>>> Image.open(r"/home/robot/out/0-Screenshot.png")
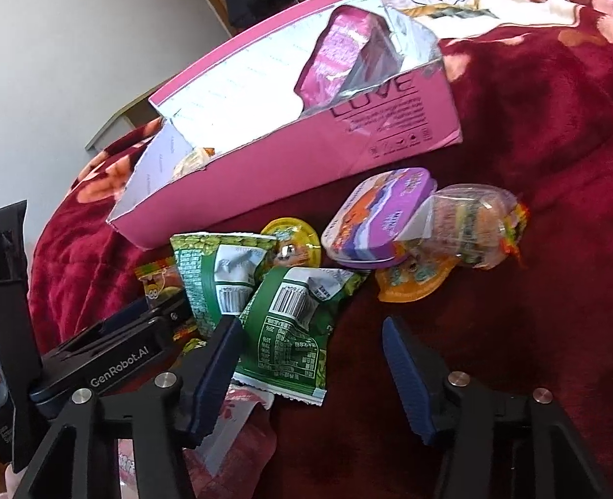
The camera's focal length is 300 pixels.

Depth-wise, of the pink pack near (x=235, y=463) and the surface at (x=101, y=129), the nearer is the pink pack near (x=235, y=463).
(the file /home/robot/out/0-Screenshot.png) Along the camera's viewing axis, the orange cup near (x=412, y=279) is 116 mm out.
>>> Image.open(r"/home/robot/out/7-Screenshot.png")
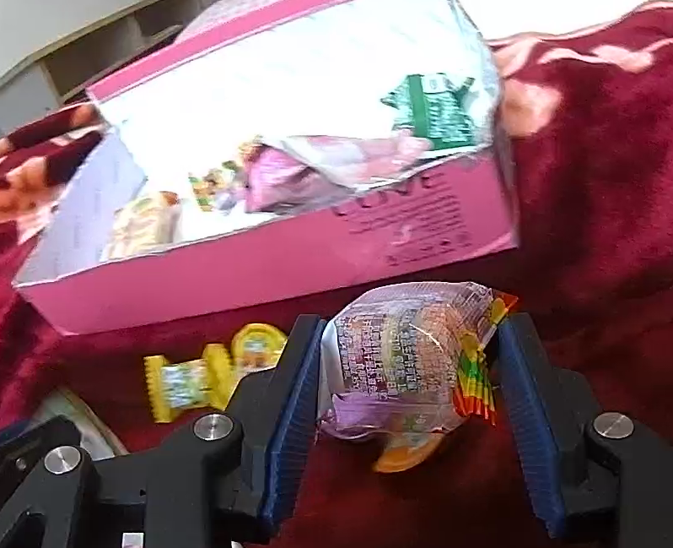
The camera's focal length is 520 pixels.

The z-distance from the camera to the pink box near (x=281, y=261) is 218 mm.
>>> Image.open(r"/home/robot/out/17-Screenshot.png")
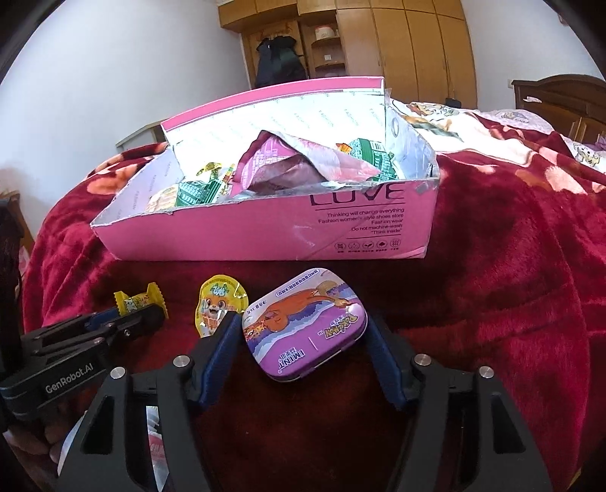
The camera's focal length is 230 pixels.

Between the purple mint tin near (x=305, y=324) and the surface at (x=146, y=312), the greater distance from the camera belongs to the surface at (x=146, y=312).
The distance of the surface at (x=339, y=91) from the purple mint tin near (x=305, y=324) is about 216 mm.
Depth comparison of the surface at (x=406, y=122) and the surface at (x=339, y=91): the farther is the surface at (x=339, y=91).
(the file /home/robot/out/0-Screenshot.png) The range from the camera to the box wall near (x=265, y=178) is 177 mm.
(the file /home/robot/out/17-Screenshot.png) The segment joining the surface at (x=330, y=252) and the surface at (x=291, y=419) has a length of 89 mm.
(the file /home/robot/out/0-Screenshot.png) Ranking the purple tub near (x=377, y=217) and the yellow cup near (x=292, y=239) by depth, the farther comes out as the yellow cup.
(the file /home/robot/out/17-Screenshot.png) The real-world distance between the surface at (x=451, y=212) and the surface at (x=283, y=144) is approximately 125 mm.
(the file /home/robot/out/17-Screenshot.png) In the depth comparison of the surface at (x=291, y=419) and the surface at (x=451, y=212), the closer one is the surface at (x=291, y=419).
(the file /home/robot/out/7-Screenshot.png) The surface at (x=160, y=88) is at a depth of 344 mm.
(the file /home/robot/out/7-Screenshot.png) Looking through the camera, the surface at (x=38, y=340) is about 314 mm away.
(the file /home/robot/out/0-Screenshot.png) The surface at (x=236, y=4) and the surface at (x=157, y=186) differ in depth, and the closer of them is the surface at (x=157, y=186).
